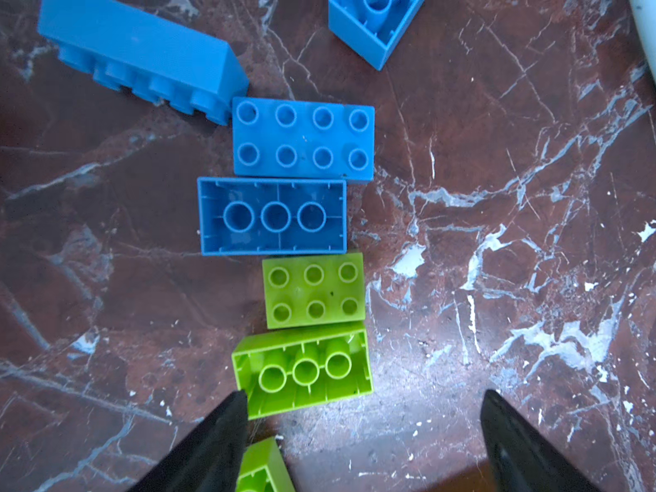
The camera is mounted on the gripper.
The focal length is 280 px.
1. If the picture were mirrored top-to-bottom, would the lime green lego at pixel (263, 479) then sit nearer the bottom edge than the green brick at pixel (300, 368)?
no
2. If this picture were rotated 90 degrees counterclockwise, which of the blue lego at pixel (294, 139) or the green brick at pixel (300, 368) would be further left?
the blue lego
